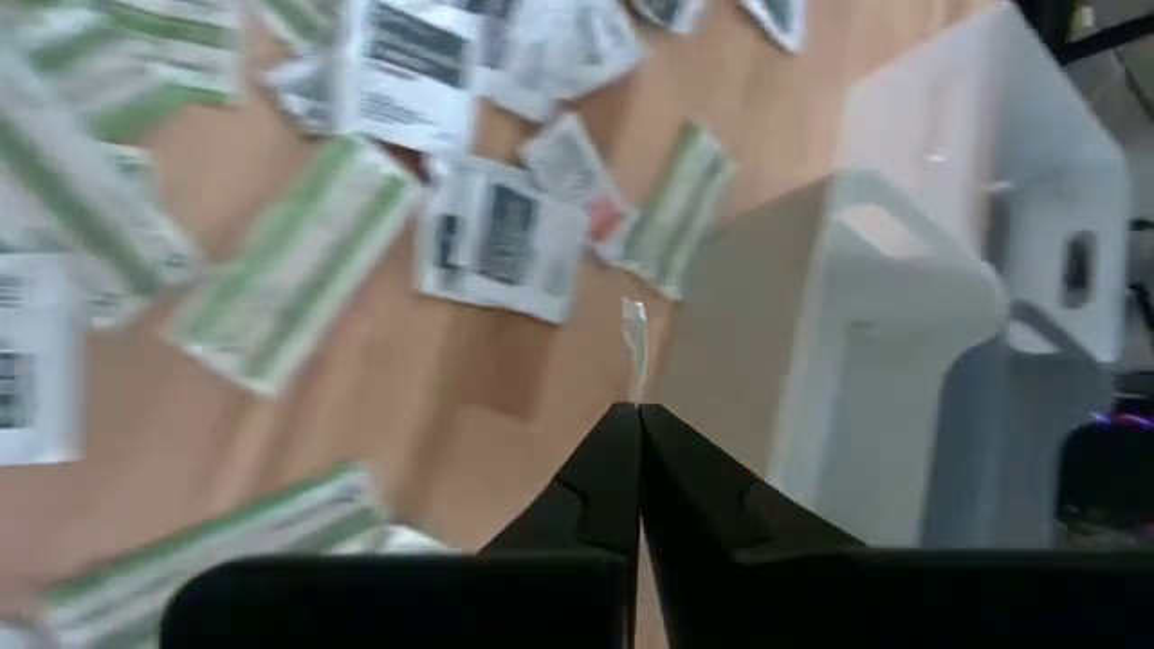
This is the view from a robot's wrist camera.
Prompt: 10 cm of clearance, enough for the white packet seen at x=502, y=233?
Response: yes

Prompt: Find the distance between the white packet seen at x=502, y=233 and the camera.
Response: around 21.9 cm

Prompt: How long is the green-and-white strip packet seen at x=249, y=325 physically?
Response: around 8.6 cm

